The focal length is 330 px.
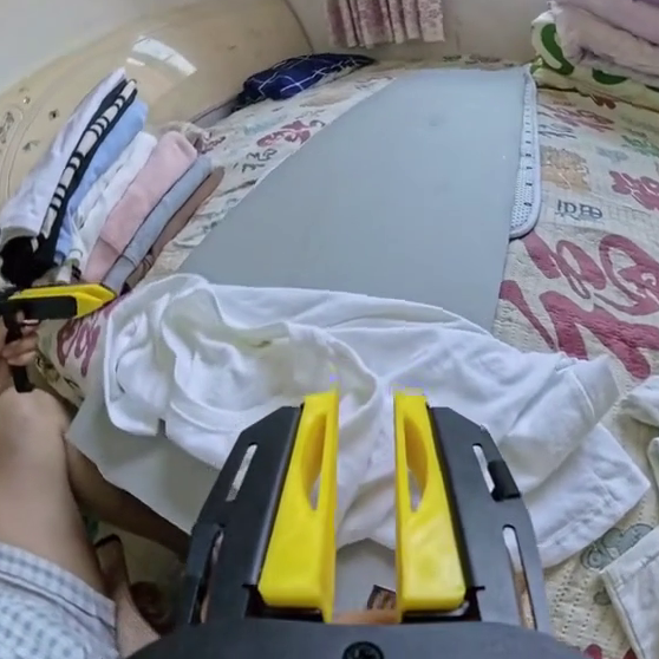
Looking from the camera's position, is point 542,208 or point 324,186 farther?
point 324,186

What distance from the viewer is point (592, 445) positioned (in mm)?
273

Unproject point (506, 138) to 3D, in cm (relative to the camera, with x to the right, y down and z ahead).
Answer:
(43.8, -52.7, 74.8)

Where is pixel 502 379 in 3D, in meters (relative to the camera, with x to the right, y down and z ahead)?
(0.194, 0.050, 0.340)

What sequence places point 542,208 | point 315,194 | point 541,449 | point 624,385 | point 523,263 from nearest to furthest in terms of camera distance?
point 541,449 < point 624,385 < point 523,263 < point 542,208 < point 315,194

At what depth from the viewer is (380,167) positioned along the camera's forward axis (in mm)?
734

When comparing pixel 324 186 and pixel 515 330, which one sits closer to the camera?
pixel 515 330

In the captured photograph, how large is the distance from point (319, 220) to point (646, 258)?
23.70 inches

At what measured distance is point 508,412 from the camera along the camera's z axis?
0.309m

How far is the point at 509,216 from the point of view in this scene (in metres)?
0.529

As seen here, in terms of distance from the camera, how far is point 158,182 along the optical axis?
0.827 meters

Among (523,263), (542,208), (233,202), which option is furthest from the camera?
(233,202)

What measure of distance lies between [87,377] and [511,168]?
3.317 feet

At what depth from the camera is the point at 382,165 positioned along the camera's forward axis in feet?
2.416

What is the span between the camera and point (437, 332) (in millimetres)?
394

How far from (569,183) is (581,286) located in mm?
341

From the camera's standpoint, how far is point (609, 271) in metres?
0.425

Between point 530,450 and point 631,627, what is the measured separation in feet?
0.755

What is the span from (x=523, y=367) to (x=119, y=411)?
54.0 centimetres

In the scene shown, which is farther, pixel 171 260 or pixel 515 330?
pixel 171 260

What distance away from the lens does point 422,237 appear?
0.533 m

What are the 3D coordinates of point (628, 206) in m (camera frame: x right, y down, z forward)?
(0.610, -0.304, 0.515)

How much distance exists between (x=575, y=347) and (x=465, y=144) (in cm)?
61.5
